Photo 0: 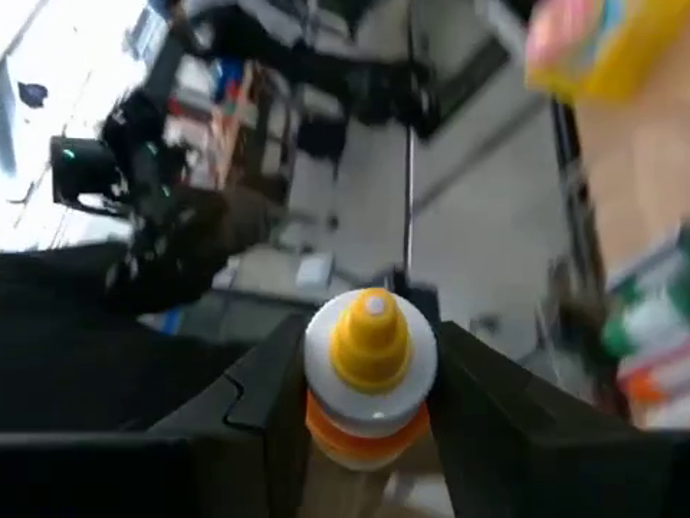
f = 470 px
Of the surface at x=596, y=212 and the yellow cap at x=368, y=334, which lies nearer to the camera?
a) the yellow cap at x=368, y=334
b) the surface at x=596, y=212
a
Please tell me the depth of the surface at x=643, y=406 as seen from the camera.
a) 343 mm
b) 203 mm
a
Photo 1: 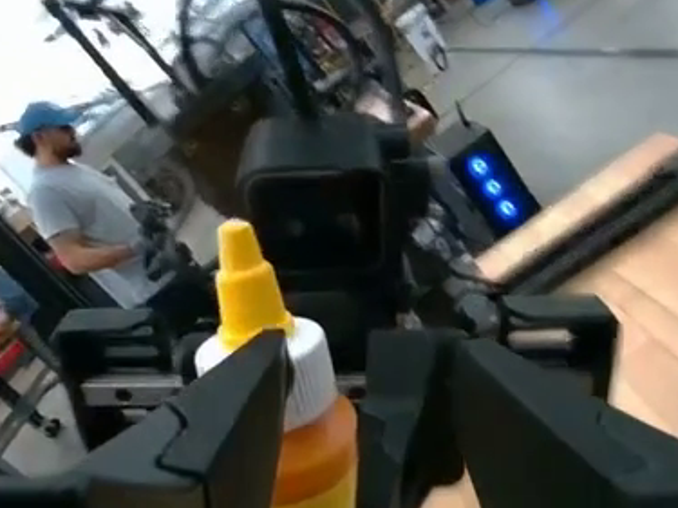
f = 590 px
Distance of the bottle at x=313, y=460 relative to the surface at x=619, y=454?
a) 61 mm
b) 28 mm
a
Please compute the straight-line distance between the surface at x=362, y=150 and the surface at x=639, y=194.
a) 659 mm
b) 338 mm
a
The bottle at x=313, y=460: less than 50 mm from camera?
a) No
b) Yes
a
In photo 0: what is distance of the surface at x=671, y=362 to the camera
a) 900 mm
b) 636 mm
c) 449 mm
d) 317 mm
d
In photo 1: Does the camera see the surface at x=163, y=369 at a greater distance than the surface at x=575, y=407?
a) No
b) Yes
b
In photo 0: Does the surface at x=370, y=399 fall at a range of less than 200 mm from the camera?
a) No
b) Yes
b
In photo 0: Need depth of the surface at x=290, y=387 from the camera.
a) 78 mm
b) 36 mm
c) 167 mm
a
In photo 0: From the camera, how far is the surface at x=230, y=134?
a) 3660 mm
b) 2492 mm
a
